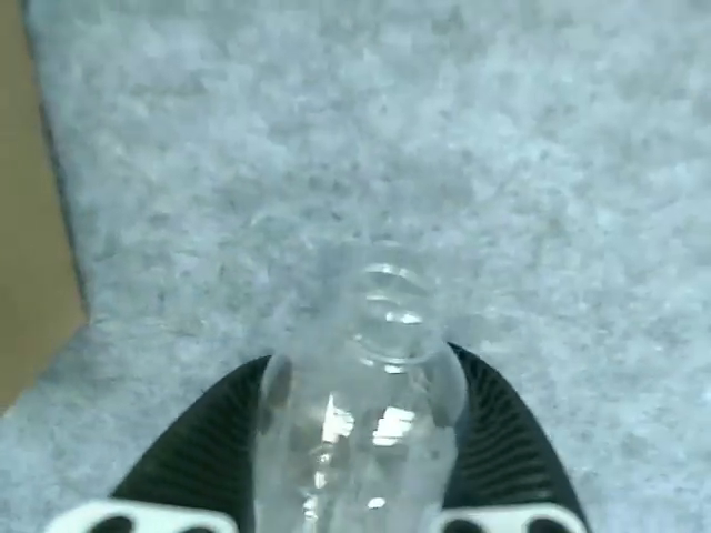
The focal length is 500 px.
From this vantage point, how far off is point x=99, y=471? [mm]

142 millimeters

How much distance lies between point x=23, y=222 and the cardboard box at x=33, y=222, point to point? [mm]

3 millimeters

From this vantage point, how far off is point x=351, y=251? [mm]

106 millimeters

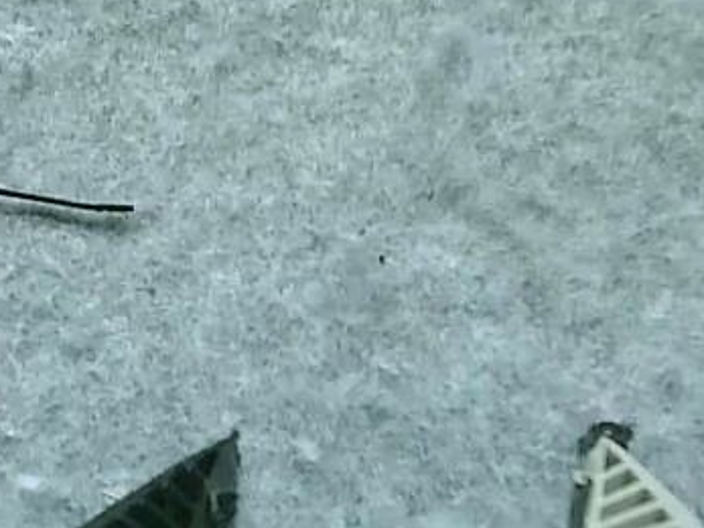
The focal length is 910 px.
From this vantage point, how far off is point x=487, y=214? [mm]

171 millimeters

How much distance lies between point x=696, y=228 and point x=356, y=258, point to point? [mm]

60 millimeters

From this vantage point, how far off is point x=562, y=311? [mm]

167 millimeters

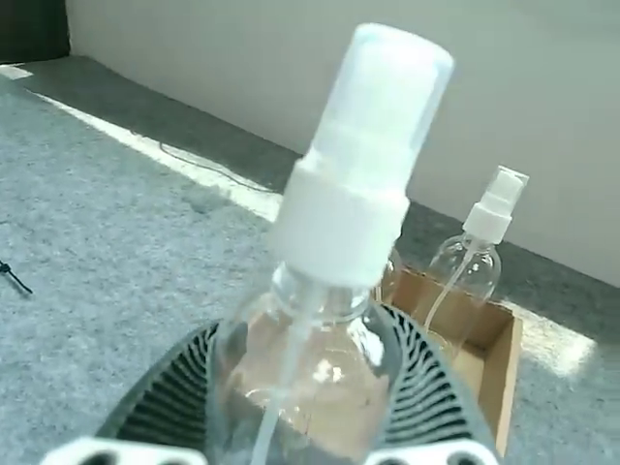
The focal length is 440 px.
From this vantage point, how far off is the bottle at x=320, y=321? [mm]

89 millimeters

How much distance lies between the bottle at x=320, y=321 and point x=561, y=139, point to point? [mm]

387 millimeters

From this vantage point, how far off is point x=191, y=315? [mm]

305 millimeters

